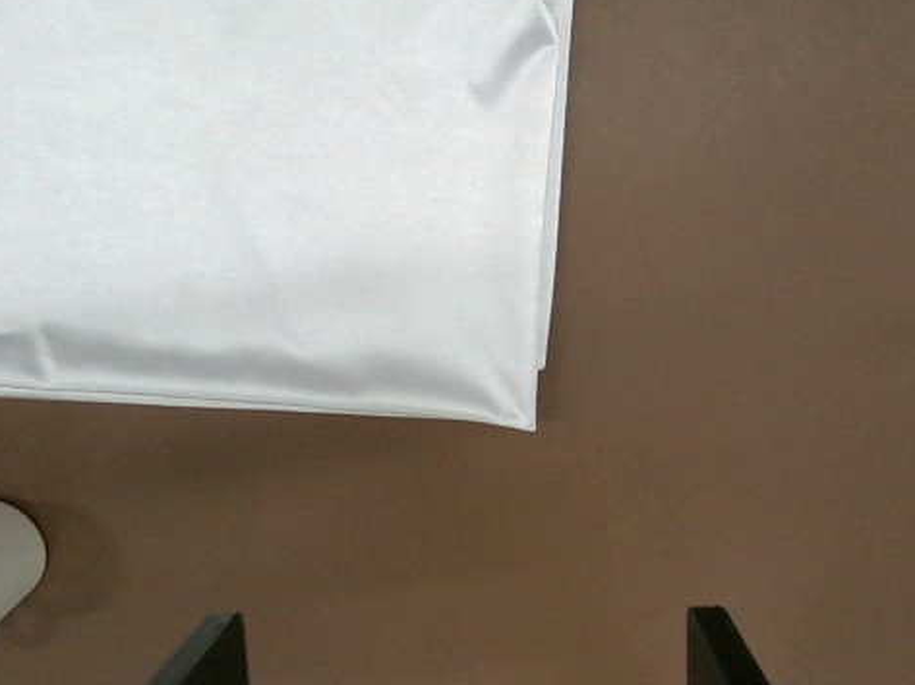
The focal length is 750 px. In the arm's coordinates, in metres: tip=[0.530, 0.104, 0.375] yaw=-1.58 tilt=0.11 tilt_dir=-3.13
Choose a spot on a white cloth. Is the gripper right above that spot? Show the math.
White cloth: pixel (229, 130)
Where the gripper would land: (496, 313)
Gap right in the image ≈ -0.175 m
Gap up in the image ≈ 0.124 m
Image right, in the arm's axes = (cos(yaw), sin(yaw)) = (cos(-1.58), sin(-1.58)) = (-0.009, -1.000)
Image up, in the arm's axes = (-sin(yaw), cos(yaw)) = (1.000, -0.009)
Move = gap right × image right + gap up × image up = -0.175 × (-0.009, -1.000) + 0.124 × (1.000, -0.009) = (0.126, 0.174) m
Target = tip + move = (0.530, 0.104) + (0.126, 0.174) = (0.656, 0.278) m
Length of the move = √(0.126² + 0.174²) = 0.215 m
Lined up (within 0.02 m)? 0.215 ≥ 0.02, so no
